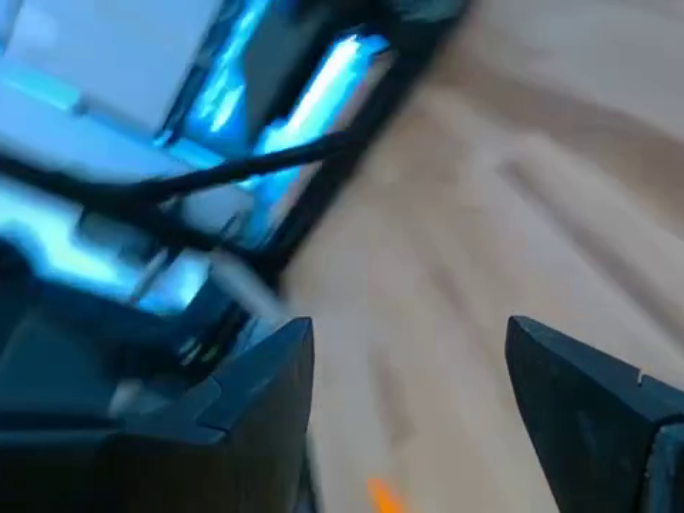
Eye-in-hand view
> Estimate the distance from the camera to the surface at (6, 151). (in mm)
531 millimeters
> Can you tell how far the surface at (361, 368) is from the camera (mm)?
444 millimeters
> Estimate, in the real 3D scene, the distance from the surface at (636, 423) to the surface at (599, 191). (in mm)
277 millimeters
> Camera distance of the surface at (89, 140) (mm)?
3104 millimeters
